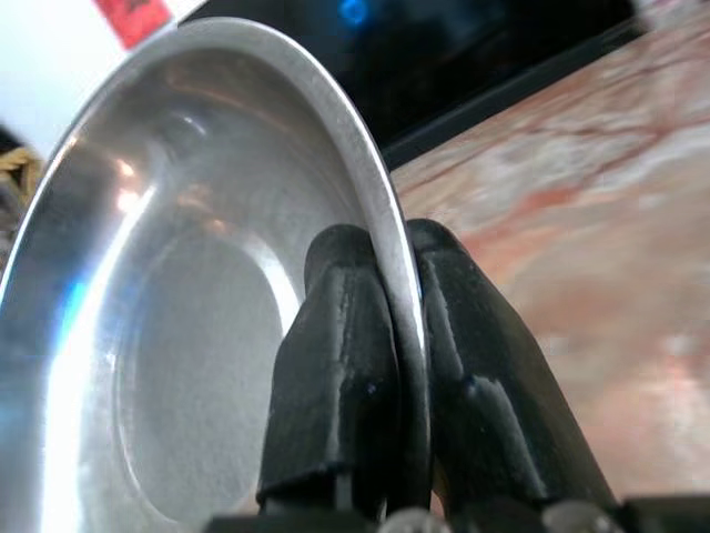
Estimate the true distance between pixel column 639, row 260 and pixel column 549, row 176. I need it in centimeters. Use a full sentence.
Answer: Between pixel column 639, row 260 and pixel column 549, row 176, the distance is 17.2 cm.
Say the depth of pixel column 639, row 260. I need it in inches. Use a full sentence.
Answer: The estimated depth of pixel column 639, row 260 from the camera is 10.5 in.
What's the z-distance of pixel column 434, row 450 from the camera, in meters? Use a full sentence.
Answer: The depth of pixel column 434, row 450 is 0.064 m.
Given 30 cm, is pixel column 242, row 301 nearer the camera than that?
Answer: Yes.
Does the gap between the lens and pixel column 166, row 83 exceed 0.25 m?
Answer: No.
